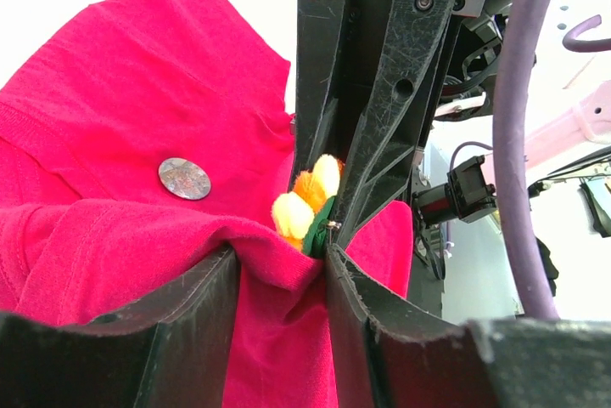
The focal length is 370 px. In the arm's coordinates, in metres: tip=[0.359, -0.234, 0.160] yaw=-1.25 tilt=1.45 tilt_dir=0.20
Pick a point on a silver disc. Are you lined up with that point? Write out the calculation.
Silver disc: at (184, 178)
Going straight down, the gripper lands at: (128, 311)
Error right in the image ≈ 0.019 m
Error up in the image ≈ 0.112 m
Image right, in the arm's axes = (cos(yaw), sin(yaw)) = (cos(-1.25), sin(-1.25)) = (0.315, -0.949)
Image up, in the arm's axes = (-sin(yaw), cos(yaw)) = (0.949, 0.315)
Move = error right × image right + error up × image up = 0.019 × (0.315, -0.949) + 0.112 × (0.949, 0.315) = (0.112, 0.017) m
Goal = tip + move = (0.359, -0.234) + (0.112, 0.017) = (0.471, -0.217) m
Distance to move = √(0.112² + 0.017²) = 0.113 m
Lined up (within 0.02 m)? 0.113 ≥ 0.02, so no
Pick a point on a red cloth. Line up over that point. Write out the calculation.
Red cloth: at (152, 84)
Going straight down, the gripper lands at: (128, 311)
Error right in the image ≈ -0.026 m (measured in the arm's xy plane; from this camera angle, the point appears right of the landing spot)
Error up in the image ≈ 0.184 m
Image right, in the arm's axes = (cos(yaw), sin(yaw)) = (cos(-1.25), sin(-1.25)) = (0.315, -0.949)
Image up, in the arm's axes = (-sin(yaw), cos(yaw)) = (0.949, 0.315)
Move = error right × image right + error up × image up = -0.026 × (0.315, -0.949) + 0.184 × (0.949, 0.315) = (0.166, 0.083) m
Goal = tip + move = (0.359, -0.234) + (0.166, 0.083) = (0.525, -0.151) m
Distance to move = √(0.166² + 0.083²) = 0.186 m
Lined up to begin with (within 0.02 m)? 0.186 ≥ 0.02, so no
